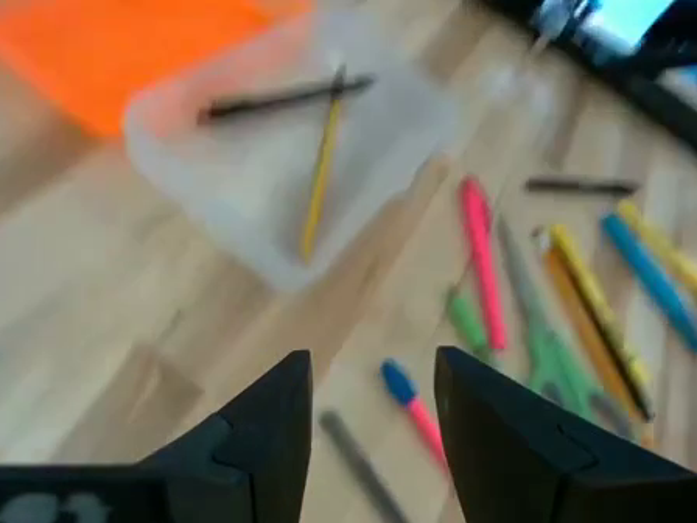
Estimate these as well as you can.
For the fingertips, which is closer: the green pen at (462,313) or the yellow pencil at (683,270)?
the green pen

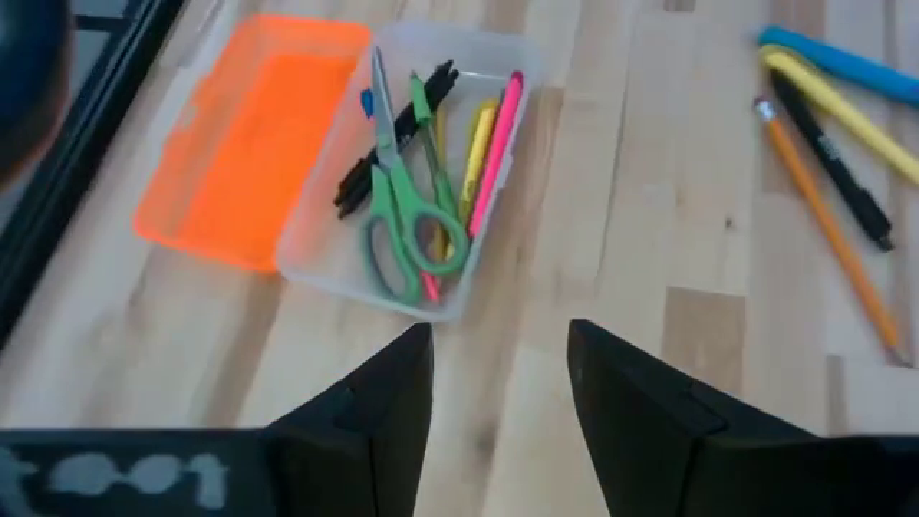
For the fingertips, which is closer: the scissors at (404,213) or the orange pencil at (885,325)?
the scissors

